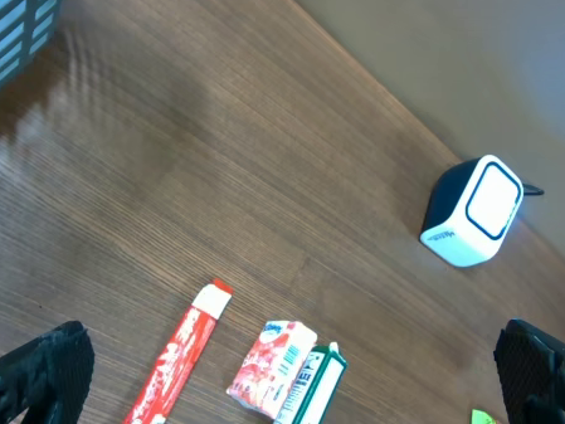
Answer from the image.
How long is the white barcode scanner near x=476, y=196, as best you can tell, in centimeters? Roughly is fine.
about 14cm
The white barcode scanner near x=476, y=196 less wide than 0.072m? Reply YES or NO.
NO
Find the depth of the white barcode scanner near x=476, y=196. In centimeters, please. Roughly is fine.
about 49cm
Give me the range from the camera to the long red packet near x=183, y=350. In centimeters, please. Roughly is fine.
about 33cm
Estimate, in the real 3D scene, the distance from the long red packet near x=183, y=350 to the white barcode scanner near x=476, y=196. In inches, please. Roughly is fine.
about 15in
